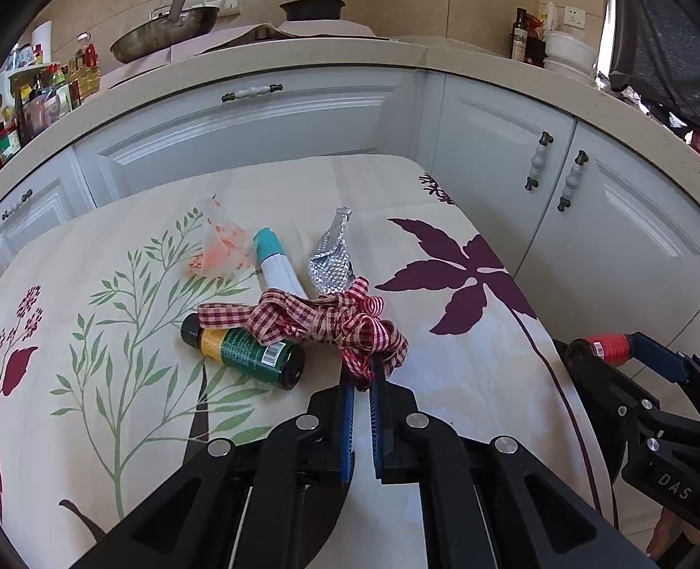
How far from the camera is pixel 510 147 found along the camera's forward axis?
44.0cm

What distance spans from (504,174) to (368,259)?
45.8 cm

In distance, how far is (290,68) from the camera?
0.429m

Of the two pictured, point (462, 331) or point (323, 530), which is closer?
point (323, 530)

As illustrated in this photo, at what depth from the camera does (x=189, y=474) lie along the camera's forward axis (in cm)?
5.2

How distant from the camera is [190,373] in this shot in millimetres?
135

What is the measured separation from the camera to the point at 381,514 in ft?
0.295

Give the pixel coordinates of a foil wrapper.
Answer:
(331, 257)

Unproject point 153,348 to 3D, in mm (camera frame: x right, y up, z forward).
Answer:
(-123, -38, 144)

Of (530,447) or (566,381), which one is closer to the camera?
(530,447)

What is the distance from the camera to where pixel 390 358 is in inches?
4.63

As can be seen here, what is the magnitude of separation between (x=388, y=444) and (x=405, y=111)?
72.3 centimetres

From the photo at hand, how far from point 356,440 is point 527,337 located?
0.119 m

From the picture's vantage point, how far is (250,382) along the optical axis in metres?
0.134

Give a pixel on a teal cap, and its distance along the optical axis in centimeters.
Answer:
(267, 244), 19.4 centimeters

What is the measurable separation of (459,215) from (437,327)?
13.4 centimetres

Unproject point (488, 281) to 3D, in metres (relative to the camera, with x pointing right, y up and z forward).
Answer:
(0.096, 0.003, 0.184)

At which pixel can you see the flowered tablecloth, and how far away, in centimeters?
[124,271], 19.3 centimeters

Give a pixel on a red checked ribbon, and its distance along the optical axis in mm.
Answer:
(330, 317), 119 mm

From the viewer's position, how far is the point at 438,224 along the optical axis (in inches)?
9.11

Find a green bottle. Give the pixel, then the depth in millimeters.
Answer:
(246, 350), 123 millimeters

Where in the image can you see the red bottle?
(608,348)

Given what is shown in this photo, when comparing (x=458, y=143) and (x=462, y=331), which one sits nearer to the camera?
(x=462, y=331)
